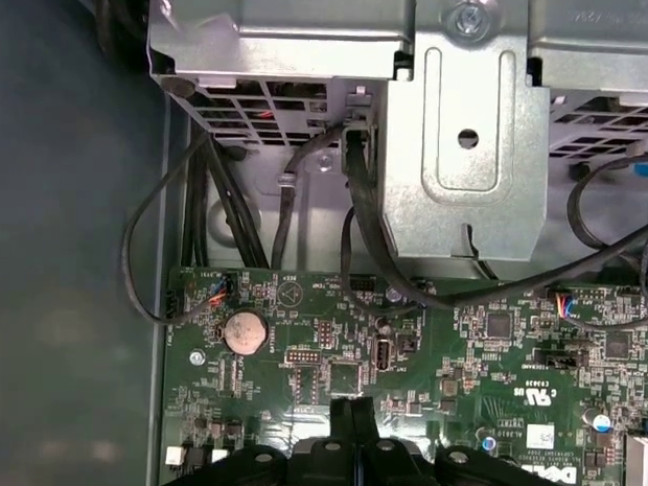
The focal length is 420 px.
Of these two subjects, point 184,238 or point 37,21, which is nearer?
point 37,21

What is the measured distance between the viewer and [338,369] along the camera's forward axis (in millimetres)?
200

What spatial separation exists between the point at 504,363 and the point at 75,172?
19.7 cm

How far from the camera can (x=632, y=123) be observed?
152mm

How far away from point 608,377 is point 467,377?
0.07m

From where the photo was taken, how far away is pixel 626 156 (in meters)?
0.19

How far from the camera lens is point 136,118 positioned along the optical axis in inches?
6.63

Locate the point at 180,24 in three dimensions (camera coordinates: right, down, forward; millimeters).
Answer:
(-43, -66, 124)

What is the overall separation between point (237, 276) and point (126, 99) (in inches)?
3.54

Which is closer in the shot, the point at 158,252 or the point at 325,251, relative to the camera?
the point at 158,252

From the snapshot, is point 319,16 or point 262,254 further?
point 262,254

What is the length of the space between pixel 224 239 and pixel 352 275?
71 mm

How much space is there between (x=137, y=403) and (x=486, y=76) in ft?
0.61

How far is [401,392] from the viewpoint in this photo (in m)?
0.20

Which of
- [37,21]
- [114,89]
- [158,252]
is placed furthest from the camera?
[158,252]

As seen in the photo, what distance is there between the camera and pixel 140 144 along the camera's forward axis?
0.569ft

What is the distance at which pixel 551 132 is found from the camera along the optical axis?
0.17 metres

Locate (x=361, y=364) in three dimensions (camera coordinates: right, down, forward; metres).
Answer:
(0.018, 0.059, 0.200)

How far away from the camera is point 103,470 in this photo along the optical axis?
155mm

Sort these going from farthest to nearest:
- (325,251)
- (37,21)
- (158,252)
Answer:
(325,251), (158,252), (37,21)

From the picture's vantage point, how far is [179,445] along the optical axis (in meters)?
0.20

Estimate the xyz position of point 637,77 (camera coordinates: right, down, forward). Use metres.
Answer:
(0.094, -0.050, 0.123)

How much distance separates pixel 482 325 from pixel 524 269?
1.55 inches
